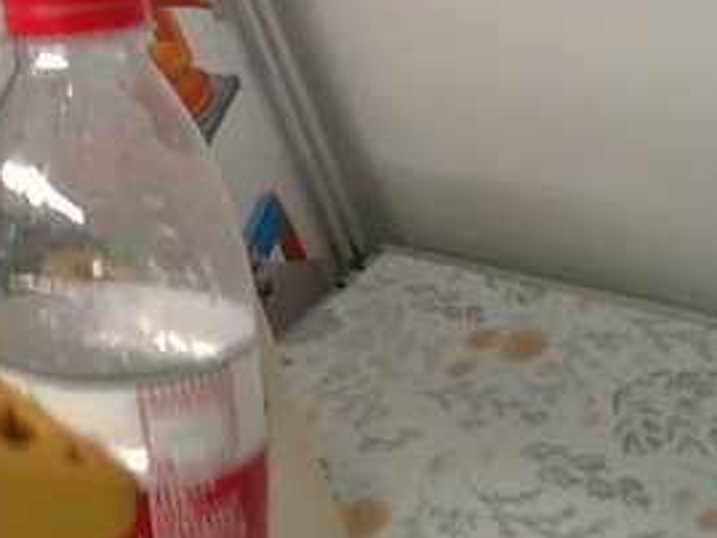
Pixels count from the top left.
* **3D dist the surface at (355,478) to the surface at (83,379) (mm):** 615
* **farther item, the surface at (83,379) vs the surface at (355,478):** surface at (355,478)
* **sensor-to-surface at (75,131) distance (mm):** 216
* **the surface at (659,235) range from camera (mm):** 876
